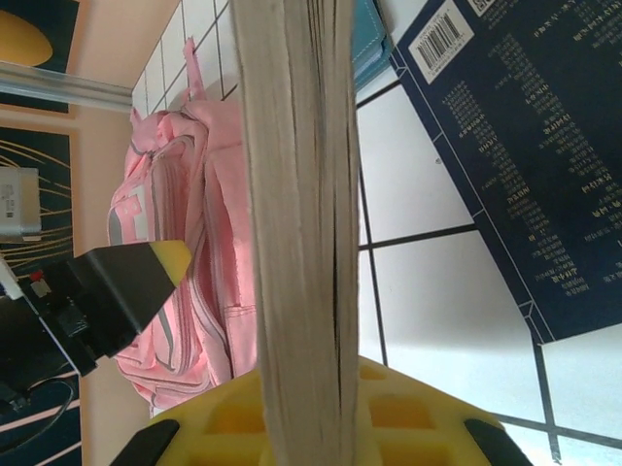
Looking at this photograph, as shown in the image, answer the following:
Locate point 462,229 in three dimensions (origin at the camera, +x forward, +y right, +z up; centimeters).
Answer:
(21.2, 8.4, 0.4)

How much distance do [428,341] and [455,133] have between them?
0.122m

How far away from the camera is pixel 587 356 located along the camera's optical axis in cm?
16.6

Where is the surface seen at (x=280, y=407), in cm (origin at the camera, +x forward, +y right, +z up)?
(5.4, -0.4, -2.4)

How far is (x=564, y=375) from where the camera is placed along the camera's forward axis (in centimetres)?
17.3

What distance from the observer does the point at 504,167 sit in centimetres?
18.1

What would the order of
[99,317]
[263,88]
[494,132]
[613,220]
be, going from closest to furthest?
[263,88] → [613,220] → [494,132] → [99,317]

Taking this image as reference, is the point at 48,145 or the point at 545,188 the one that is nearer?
the point at 545,188

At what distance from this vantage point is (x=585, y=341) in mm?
167

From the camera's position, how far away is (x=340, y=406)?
2.23 inches

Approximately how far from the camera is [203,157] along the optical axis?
345mm

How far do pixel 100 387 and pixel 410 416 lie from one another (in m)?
0.801

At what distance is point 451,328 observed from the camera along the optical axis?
8.61 inches

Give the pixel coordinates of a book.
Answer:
(296, 243)

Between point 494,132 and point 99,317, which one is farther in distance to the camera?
point 99,317

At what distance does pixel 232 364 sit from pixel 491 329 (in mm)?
221

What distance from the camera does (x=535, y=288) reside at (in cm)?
17.2

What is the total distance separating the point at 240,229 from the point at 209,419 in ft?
0.803
